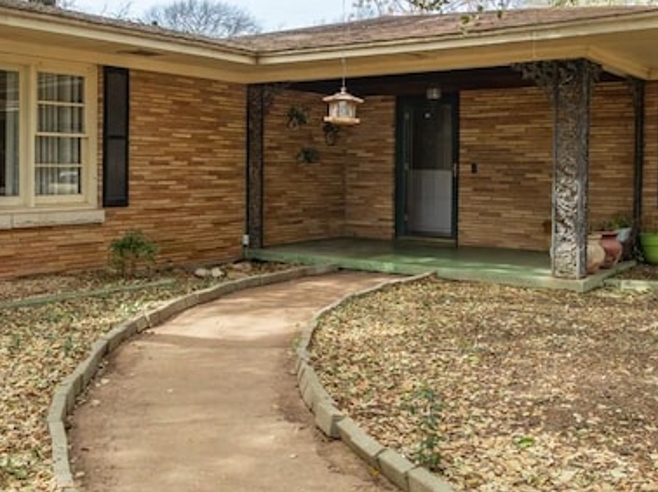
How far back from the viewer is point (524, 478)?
315cm

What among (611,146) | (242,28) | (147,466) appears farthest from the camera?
(242,28)

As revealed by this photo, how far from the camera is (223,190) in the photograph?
9.36 meters

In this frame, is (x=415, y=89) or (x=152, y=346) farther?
(x=415, y=89)

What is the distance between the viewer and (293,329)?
19.3 ft

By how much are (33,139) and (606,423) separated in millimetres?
5872

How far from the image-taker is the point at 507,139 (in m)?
10.3

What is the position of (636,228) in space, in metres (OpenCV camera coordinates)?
(3.71, -0.23, 9.54)

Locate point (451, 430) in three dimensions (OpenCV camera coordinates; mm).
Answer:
(569, 866, 3673)

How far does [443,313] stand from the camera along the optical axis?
647cm

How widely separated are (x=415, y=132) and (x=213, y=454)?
26.9 feet

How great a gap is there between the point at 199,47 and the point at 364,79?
2.91 m

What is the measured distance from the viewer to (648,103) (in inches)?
373

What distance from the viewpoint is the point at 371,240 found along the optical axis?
1113 cm

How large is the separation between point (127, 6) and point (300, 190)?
13.2 metres

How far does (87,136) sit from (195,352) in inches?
141

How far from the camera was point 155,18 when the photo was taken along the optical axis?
2359 centimetres

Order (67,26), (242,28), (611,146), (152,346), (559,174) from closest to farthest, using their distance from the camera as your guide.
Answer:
(152,346) → (67,26) → (559,174) → (611,146) → (242,28)

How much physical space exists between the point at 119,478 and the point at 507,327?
144 inches

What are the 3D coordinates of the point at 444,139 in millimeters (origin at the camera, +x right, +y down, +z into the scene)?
(1649, -1540, 10858)

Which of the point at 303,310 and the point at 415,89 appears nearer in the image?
the point at 303,310

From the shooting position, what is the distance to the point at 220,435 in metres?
3.72

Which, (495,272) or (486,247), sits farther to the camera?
(486,247)
